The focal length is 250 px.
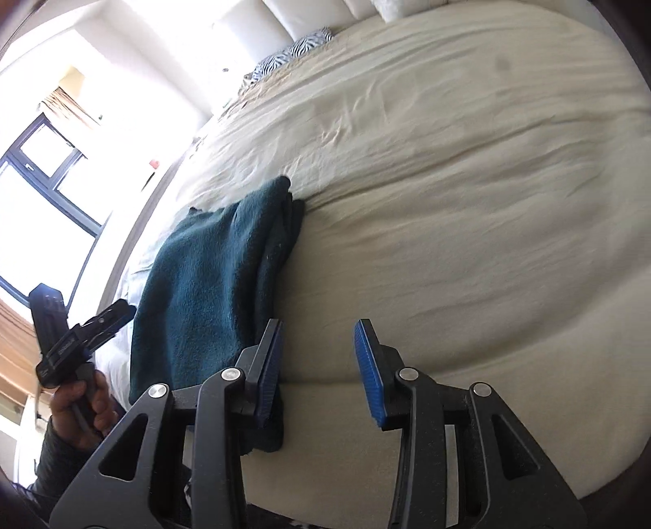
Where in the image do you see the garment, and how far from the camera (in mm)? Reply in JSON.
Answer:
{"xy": [212, 285], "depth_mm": 215}

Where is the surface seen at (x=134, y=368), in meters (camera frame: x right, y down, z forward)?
(-0.215, 0.118, 0.215)

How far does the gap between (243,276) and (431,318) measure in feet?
0.455

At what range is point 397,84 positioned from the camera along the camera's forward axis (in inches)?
14.04

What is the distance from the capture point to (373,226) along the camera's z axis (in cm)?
21.7

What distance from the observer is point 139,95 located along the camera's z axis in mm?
1399

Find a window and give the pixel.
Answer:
(37, 195)

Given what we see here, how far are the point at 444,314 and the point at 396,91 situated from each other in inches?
14.99

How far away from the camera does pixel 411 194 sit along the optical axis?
215 millimetres

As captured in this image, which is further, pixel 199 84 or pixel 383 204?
pixel 199 84

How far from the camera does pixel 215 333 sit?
185 millimetres

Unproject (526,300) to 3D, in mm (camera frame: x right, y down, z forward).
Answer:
(127, 22, 120)

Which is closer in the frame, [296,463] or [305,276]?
[296,463]

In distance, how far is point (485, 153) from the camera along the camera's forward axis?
19.3 centimetres

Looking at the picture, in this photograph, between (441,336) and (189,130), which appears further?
(189,130)

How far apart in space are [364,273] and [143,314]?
10.08 inches

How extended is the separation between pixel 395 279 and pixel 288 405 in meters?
0.122

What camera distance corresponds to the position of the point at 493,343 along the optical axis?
0.121 meters

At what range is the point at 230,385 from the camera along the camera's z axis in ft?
0.235

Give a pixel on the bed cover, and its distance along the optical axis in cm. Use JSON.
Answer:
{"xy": [468, 204], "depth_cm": 17.8}
